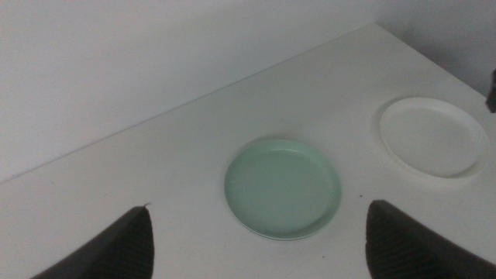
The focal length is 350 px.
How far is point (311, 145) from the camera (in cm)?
63.2
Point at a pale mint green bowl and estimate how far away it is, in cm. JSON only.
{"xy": [283, 188], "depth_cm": 57.8}
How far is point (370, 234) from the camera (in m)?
0.115
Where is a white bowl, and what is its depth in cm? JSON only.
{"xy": [428, 136], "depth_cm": 63.0}
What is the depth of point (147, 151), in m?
0.635
